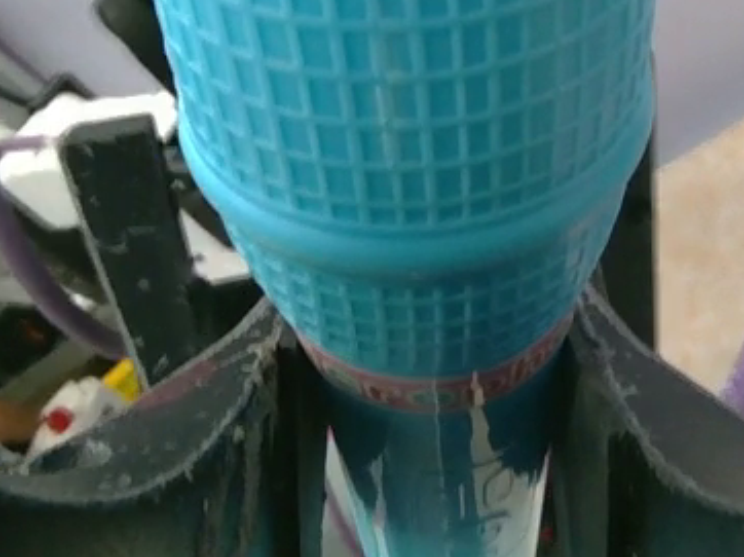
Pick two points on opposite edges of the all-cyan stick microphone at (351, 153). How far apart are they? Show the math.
Actual size: about 4.2 cm
Opposite edges: (186, 157), (644, 147)
Size in pixels = sqrt((644 - 186)^2 + (157 - 147)^2) = 458 px
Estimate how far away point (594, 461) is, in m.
0.081
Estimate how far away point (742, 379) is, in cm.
53.7
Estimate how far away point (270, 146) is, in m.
0.072
